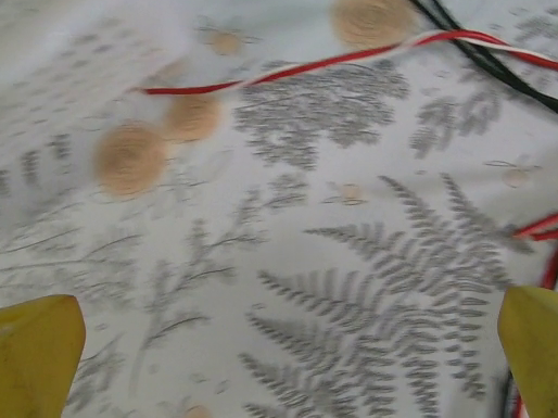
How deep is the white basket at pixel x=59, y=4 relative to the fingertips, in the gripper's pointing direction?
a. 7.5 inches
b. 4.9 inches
a. 7.5 inches
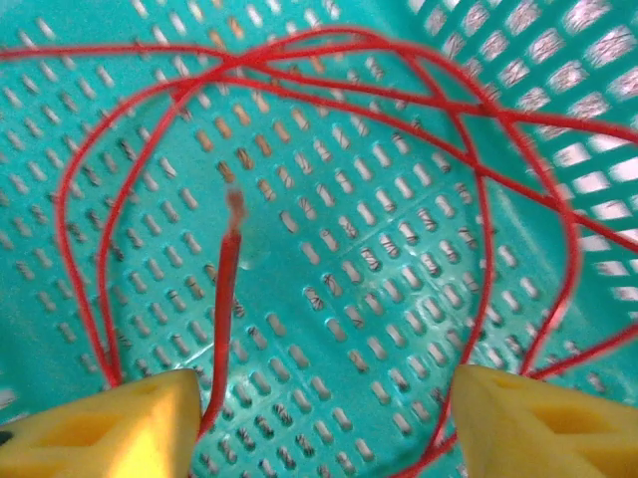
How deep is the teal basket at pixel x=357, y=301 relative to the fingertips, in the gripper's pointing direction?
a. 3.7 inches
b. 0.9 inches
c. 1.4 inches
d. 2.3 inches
d. 2.3 inches
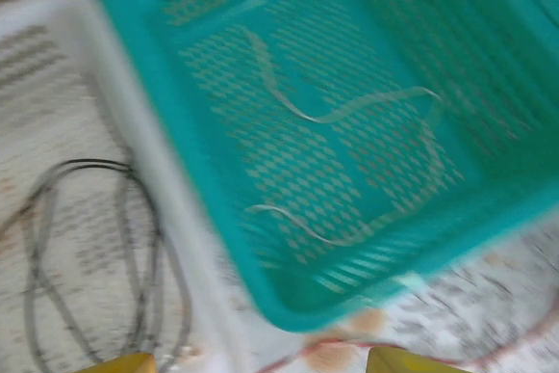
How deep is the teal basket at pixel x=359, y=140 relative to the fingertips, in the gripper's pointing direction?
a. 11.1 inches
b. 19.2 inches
a. 11.1 inches
